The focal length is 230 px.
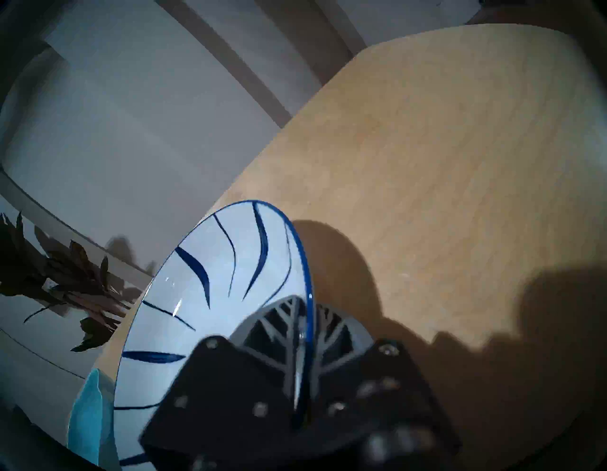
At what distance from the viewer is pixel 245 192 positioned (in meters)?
0.31

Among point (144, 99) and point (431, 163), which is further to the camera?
point (144, 99)

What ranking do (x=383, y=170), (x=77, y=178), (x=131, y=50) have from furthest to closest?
(x=77, y=178), (x=131, y=50), (x=383, y=170)

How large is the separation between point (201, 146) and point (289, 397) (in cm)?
136.2

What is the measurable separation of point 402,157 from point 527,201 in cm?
8.4

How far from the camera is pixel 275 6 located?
1175 millimetres

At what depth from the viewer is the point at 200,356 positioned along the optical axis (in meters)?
0.07

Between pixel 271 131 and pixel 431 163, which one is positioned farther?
pixel 271 131

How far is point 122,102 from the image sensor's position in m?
0.96

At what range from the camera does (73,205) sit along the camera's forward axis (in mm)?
1154

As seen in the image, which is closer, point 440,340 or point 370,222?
point 440,340

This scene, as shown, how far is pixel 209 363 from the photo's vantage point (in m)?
0.06

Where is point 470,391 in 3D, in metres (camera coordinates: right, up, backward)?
(0.060, -0.056, -0.067)

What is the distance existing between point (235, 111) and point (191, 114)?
22.7cm

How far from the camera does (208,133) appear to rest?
3.881 ft

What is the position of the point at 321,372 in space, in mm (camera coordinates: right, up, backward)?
(6, -38, -60)

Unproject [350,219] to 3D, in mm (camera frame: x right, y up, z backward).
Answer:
(34, 10, -154)

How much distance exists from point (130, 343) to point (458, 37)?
1.403ft

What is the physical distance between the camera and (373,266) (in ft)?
0.40

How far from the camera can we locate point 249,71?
1291 millimetres

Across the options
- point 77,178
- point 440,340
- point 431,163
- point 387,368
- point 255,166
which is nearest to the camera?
point 387,368

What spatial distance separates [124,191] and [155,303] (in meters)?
1.45

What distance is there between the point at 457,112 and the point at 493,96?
0.03m
